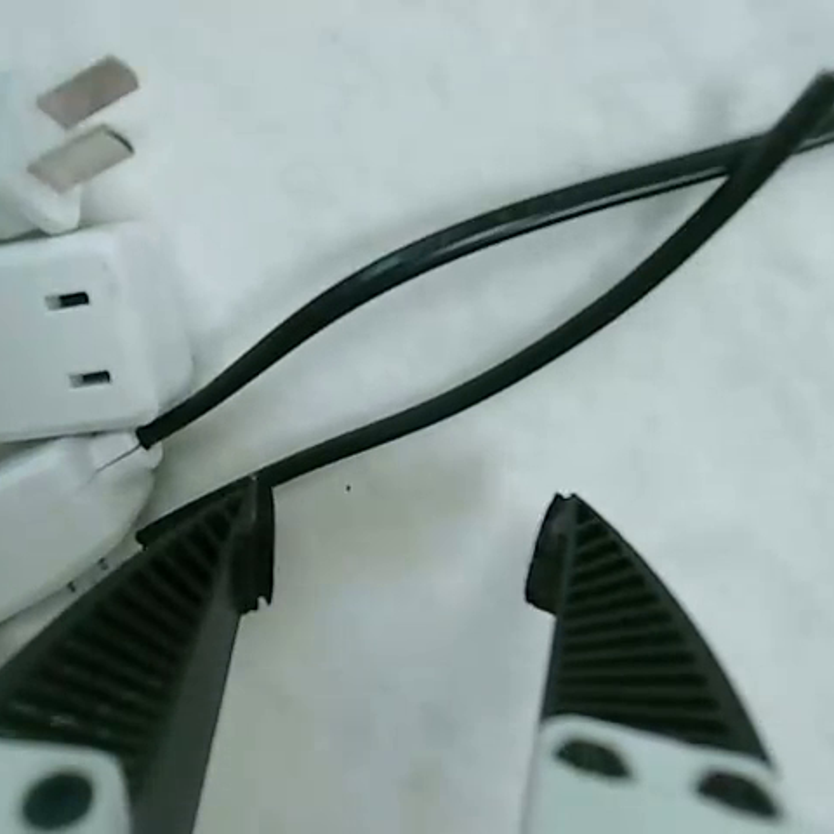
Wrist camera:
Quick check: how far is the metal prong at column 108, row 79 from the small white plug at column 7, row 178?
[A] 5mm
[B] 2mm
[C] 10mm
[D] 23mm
D
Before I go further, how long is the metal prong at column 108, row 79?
16mm
